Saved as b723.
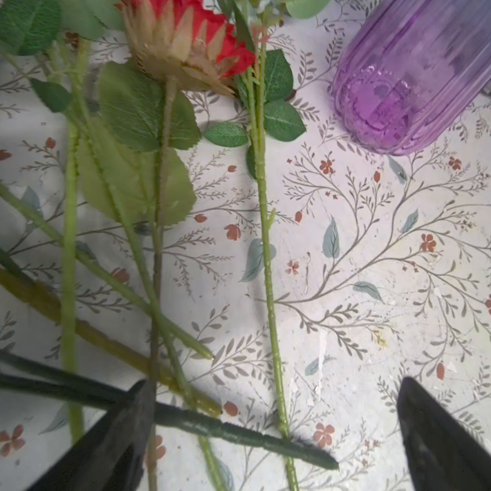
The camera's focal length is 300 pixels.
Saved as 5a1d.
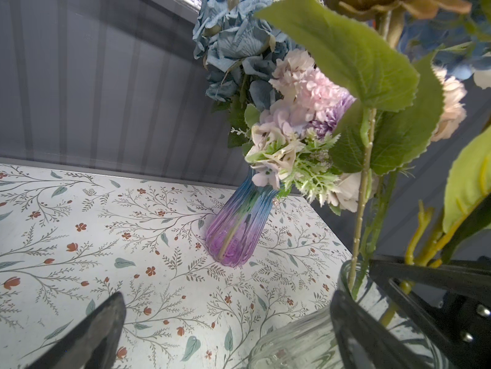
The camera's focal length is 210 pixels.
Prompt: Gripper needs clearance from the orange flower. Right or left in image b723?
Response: Left.

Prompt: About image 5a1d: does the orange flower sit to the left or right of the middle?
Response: Left.

